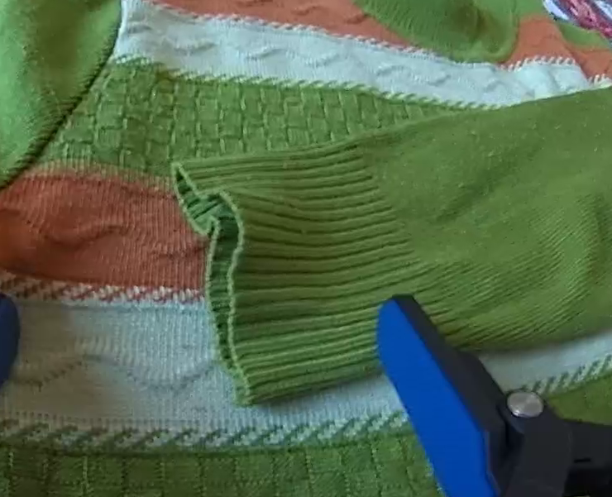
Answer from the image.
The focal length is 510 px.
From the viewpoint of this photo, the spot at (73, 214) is 12.0 centimetres away.
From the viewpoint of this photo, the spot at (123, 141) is 14.1 centimetres away.
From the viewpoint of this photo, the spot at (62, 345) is 10.4 centimetres away.
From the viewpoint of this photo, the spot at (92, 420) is 10.0 centimetres away.
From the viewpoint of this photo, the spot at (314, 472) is 11.1 centimetres away.
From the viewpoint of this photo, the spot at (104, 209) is 12.7 centimetres away.
